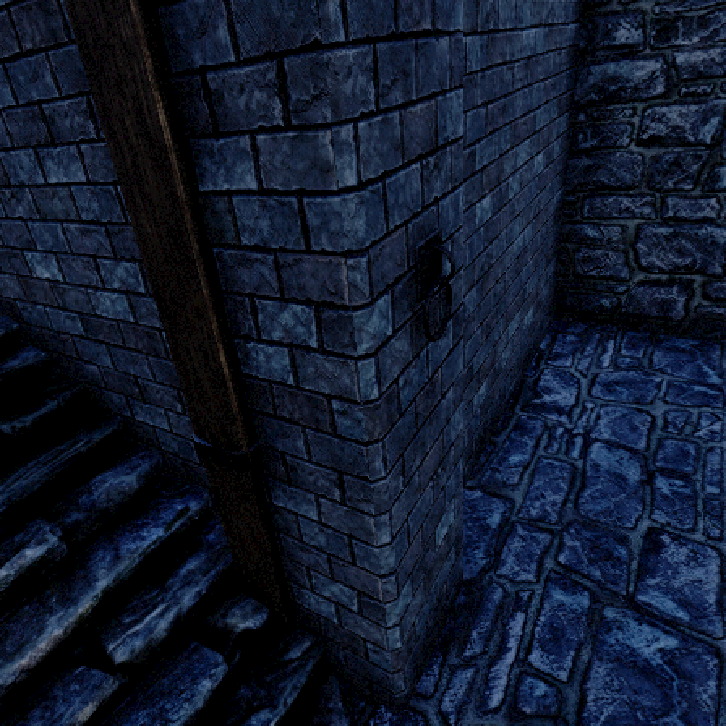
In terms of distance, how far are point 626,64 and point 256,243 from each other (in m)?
5.12

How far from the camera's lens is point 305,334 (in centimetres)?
186

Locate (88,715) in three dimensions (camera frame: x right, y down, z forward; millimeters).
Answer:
(-1290, 1647, 2323)

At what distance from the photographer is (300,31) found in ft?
4.39

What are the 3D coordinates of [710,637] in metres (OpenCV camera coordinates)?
(1.96, 1.57, 3.23)

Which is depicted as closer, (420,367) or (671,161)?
(420,367)

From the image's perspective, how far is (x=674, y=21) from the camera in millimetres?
4930

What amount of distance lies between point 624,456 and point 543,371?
1.41 meters

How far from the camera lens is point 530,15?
3.74 meters

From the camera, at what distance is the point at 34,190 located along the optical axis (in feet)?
8.50

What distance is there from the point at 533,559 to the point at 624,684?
0.86 m

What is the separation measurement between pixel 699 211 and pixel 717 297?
37.3 inches

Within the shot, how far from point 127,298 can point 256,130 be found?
1.50 meters

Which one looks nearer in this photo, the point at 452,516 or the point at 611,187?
the point at 452,516

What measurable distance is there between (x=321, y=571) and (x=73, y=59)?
2570 millimetres

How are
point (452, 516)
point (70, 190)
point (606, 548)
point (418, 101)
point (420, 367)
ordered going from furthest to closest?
point (606, 548) → point (452, 516) → point (70, 190) → point (420, 367) → point (418, 101)

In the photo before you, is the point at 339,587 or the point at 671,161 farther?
the point at 671,161

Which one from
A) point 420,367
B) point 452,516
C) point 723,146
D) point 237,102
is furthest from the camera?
point 723,146

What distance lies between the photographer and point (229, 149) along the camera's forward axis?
1.63 meters

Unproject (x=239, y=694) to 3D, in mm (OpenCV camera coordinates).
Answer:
(-667, 1752, 2716)

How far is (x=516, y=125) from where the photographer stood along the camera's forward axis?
12.8 feet

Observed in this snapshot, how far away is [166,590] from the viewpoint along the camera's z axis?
2.81 meters

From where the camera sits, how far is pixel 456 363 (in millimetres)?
2638
